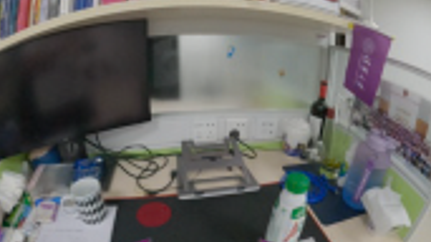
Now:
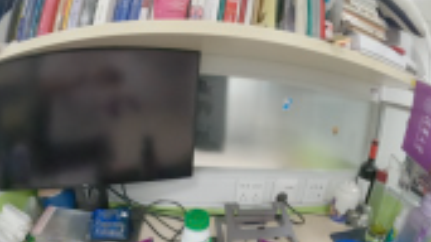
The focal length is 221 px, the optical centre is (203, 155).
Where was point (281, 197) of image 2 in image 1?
[233, 134]
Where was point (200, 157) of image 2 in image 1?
[157, 105]
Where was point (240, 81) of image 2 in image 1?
[188, 38]
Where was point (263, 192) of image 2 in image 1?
[217, 130]
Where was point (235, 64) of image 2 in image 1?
[180, 24]
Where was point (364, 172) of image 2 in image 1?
[315, 110]
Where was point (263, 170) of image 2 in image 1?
[215, 111]
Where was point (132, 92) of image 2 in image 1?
[94, 59]
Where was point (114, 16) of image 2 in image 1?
[75, 5]
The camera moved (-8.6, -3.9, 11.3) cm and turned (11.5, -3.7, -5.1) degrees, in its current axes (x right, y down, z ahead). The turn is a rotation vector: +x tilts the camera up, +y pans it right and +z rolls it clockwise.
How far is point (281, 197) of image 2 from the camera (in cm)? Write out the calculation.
Match in image 1: (233, 134)
Lens distortion: too large to triangulate
Depth ≈ 64.1 cm
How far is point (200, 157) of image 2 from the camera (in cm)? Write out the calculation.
Match in image 1: (157, 105)
Lens distortion: small
With the camera's turn undone = (157, 105) rotated by (-11.5, 3.7, 5.1) degrees = (175, 147)
Parallax in x = 175 − 200 = -25 px
Pixels from centre = 175 − 203 = -28 px
Depth = (focal length × move right − pixels from centre × move ahead) ÷ parallax = (221 × (-8.6) − (-28) × 11.3) ÷ (-25) = (-1900.6 − (-316.4)) ÷ (-25) = -1584.2 ÷ (-25) = 63.4 cm
